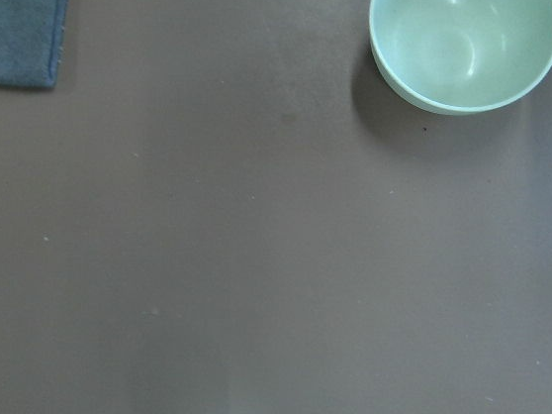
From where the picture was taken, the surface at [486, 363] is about 13.7 in away.
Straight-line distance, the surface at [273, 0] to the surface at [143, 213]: 8.1 in.
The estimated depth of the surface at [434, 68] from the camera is 14.3 in.
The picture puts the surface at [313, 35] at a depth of 14.9 in.
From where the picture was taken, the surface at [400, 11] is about 14.0 in away.
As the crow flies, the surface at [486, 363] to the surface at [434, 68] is 9.2 in.
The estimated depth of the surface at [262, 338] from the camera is 13.9 in.
